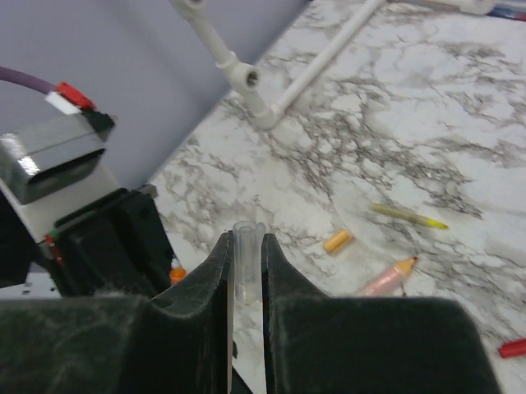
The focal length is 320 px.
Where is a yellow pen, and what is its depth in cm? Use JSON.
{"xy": [380, 208], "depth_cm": 47.0}
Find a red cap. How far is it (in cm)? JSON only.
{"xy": [512, 349], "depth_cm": 34.3}
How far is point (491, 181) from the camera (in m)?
0.429
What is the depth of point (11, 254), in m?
0.247
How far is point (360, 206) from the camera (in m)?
0.491
